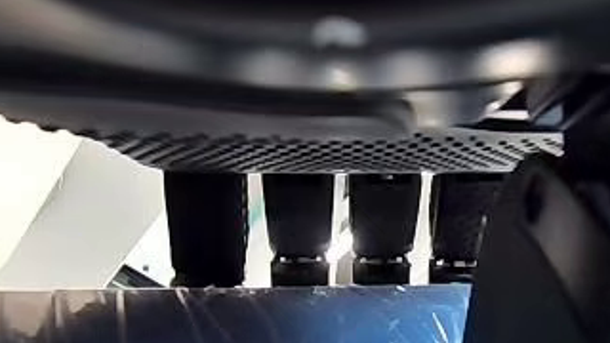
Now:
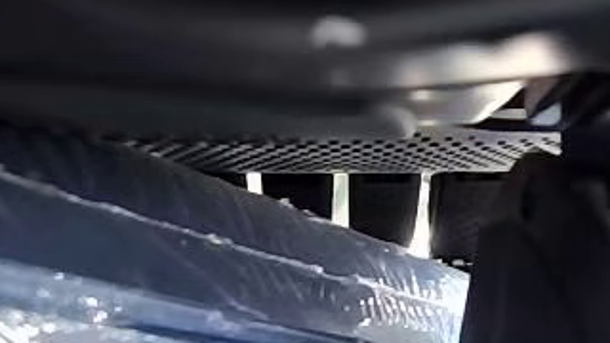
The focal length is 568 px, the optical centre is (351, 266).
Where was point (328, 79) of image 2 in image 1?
on the gripper
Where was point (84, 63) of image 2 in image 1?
on the gripper
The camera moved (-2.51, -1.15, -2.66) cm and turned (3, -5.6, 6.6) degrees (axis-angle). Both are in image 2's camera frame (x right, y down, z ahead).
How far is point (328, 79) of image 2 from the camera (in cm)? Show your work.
Same point in image 1: it moves with the camera, so can't triangulate
Estimated depth ≈ 5.1 cm
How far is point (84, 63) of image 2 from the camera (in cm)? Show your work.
Same point in image 1: it moves with the camera, so can't triangulate
Estimated depth ≈ 5.0 cm
